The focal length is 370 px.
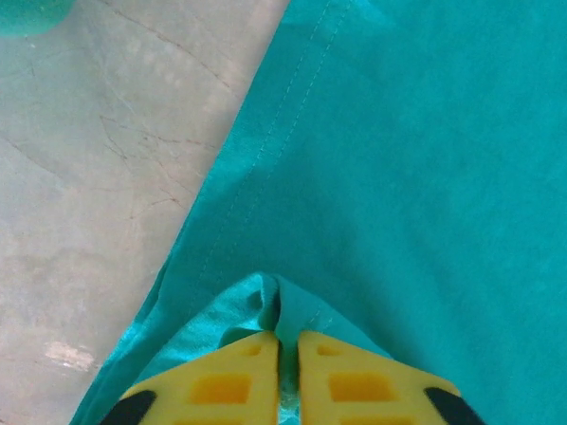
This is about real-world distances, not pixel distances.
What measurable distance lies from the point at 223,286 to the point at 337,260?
0.04 metres

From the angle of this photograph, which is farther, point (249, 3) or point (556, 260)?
point (556, 260)

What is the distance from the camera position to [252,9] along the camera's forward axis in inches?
4.49

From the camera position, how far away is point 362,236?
0.13 m

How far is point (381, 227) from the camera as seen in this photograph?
0.429ft

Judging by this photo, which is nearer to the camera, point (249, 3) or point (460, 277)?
point (249, 3)

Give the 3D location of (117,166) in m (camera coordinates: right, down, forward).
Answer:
(-0.052, -0.014, 0.115)

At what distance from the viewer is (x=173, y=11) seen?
0.11m

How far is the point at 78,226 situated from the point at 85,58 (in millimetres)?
51

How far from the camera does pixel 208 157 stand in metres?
0.12

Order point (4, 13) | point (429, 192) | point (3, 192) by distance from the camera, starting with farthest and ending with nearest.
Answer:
point (429, 192) > point (3, 192) > point (4, 13)

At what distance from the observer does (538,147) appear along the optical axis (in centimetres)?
13.6

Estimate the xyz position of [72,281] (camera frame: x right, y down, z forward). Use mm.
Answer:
(-68, 22, 119)

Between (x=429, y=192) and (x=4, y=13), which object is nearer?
(x=4, y=13)

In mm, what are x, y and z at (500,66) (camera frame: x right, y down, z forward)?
(76, -51, 128)

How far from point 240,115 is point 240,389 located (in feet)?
0.26

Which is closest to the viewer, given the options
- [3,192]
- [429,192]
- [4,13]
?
[4,13]

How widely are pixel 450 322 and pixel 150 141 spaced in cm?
12.6

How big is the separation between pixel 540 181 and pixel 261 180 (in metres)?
0.11

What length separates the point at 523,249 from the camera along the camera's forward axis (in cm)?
14.2

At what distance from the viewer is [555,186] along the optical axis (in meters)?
0.14

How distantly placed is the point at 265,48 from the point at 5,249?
102 mm

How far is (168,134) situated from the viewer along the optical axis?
0.381 ft
